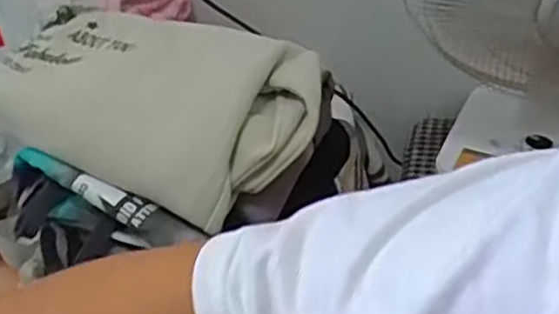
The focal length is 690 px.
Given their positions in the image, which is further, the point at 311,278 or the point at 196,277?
the point at 196,277

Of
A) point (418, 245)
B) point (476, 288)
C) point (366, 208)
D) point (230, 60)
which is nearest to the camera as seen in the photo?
point (476, 288)

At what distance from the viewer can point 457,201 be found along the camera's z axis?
0.806 ft

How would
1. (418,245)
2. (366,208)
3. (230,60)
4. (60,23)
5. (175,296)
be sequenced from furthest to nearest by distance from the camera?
(60,23)
(230,60)
(175,296)
(366,208)
(418,245)

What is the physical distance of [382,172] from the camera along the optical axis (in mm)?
1100

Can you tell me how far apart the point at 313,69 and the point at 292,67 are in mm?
20

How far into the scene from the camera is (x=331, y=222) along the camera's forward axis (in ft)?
0.913

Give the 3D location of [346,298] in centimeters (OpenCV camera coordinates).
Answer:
(2.3, 5.0, 24.5)

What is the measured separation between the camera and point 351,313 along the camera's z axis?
241 millimetres

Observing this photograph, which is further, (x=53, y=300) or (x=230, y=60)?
(x=230, y=60)

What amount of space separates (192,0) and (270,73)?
1.631ft

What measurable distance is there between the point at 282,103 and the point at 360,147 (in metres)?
0.448

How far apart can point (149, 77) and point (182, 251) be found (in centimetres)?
33.9

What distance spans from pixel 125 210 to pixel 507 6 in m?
0.475

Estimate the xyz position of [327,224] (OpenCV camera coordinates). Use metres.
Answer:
(0.019, 0.027, 0.277)

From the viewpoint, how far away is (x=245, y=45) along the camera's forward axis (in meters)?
0.627

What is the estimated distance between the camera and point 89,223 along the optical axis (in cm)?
60.2

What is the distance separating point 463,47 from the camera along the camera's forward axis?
88.2cm

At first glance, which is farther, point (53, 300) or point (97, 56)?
point (97, 56)

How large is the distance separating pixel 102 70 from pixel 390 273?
18.52 inches

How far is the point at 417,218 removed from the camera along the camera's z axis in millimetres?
251

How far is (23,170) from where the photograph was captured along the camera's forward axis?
1.962 feet

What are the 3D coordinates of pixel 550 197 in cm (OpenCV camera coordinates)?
(7.9, 1.2, 20.4)
